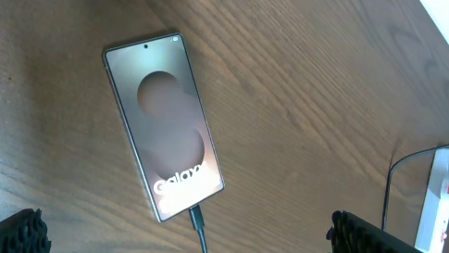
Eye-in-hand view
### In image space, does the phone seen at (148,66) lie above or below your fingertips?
Above.

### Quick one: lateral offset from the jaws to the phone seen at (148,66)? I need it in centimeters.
Left 3.9 centimeters.

